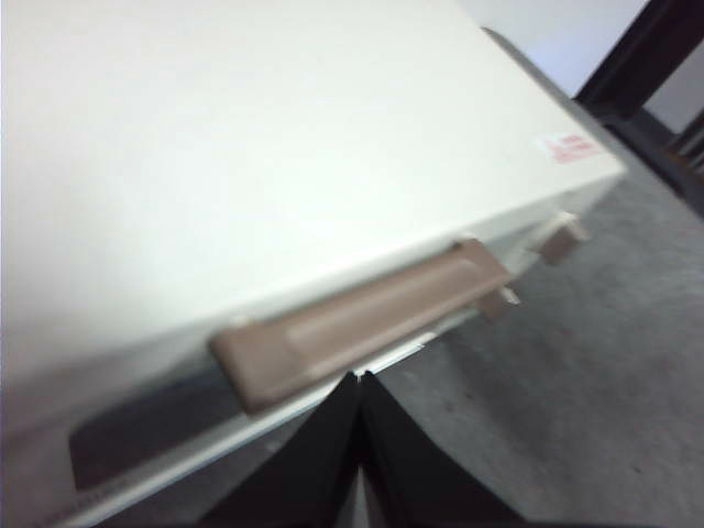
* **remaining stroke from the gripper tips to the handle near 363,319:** 2.3 inches
